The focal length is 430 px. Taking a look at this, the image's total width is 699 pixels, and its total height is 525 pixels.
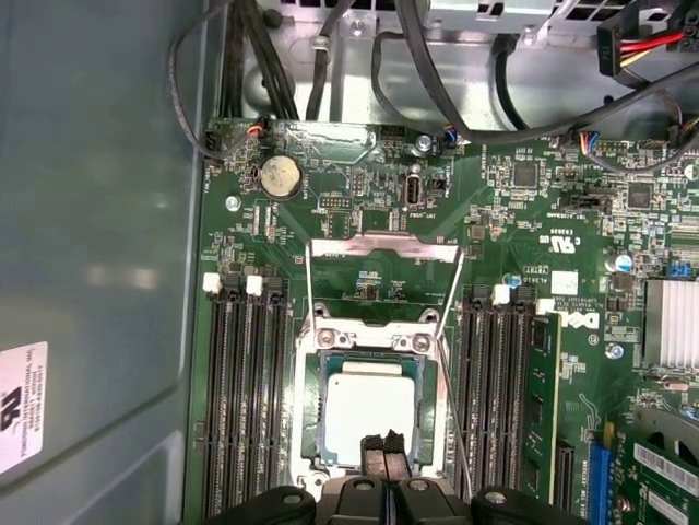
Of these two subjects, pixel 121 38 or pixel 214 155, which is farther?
pixel 214 155

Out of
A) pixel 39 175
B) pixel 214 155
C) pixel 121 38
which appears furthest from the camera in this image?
pixel 214 155

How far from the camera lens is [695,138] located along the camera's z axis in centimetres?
20.6

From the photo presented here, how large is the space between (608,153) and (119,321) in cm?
23.6

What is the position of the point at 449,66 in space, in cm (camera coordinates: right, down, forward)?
(5.5, -11.0, 23.3)

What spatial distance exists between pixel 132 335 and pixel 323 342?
0.279ft

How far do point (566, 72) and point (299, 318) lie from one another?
194mm

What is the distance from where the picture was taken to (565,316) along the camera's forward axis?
0.707ft

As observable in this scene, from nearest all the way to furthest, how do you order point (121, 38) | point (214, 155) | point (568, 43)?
point (121, 38) → point (214, 155) → point (568, 43)

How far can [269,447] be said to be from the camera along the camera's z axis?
21.4 cm

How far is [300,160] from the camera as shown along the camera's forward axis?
0.720 ft

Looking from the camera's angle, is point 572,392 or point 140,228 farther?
point 572,392

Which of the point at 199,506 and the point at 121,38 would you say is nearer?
the point at 121,38

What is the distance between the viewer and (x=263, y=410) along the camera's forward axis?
215mm

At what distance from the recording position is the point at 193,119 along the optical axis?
209mm

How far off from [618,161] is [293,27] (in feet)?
0.61

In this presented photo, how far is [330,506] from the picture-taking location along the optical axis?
95 millimetres

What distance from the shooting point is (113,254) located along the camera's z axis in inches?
5.83

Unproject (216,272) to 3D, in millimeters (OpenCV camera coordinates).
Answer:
(-66, 2, 218)

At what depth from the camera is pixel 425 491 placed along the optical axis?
0.338ft

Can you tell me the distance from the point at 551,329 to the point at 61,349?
183 mm

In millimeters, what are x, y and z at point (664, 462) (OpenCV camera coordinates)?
(125, 76, 168)

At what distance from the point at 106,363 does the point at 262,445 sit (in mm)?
96
